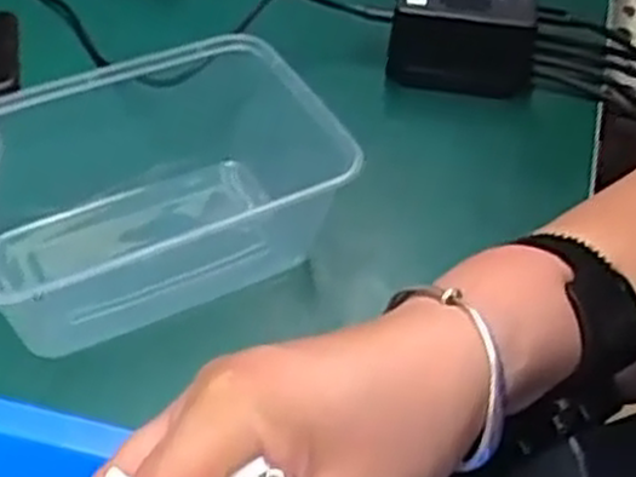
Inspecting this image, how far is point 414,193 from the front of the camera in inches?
19.20

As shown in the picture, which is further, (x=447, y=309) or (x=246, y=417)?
(x=447, y=309)

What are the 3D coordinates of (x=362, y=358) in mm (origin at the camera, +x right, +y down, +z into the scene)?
(13, 36, 280)

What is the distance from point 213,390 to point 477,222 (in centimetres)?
24.6

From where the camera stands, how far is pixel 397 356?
28.3 centimetres

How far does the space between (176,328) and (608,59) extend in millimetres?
315

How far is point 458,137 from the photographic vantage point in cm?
52.0

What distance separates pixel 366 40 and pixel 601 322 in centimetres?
27.1

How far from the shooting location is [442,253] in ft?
1.52

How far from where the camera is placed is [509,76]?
54.4 cm

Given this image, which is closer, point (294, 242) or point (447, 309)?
point (447, 309)

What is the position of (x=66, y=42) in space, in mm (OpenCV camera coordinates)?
(-152, -117, 566)

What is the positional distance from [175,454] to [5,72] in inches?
13.84

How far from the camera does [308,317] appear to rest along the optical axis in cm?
43.1

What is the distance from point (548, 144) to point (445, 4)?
9.5 cm

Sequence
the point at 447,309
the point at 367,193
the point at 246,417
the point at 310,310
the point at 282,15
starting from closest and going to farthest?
1. the point at 246,417
2. the point at 447,309
3. the point at 310,310
4. the point at 367,193
5. the point at 282,15

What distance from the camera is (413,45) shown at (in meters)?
0.52

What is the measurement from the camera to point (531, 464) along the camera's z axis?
33.2 centimetres

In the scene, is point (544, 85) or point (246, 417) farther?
point (544, 85)

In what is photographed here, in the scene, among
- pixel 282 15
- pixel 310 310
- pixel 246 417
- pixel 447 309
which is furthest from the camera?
pixel 282 15

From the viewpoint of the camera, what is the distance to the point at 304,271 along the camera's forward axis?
0.44 meters

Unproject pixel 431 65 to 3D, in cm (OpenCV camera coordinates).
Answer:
(6.4, -9.7, 53.3)

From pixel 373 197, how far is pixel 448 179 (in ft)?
0.14
